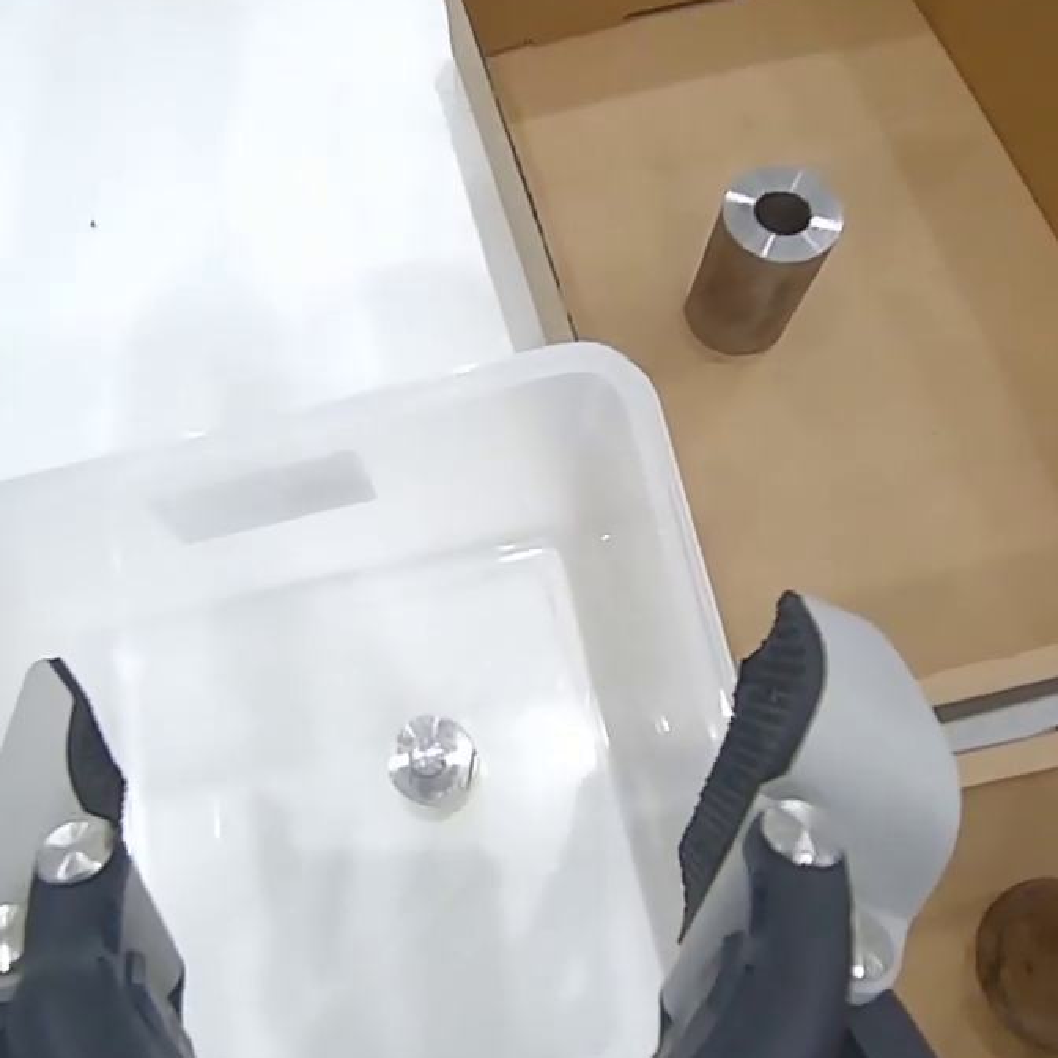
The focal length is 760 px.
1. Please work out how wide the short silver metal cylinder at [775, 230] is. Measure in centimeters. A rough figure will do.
4 centimeters
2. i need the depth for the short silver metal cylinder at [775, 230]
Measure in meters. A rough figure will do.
0.24 meters
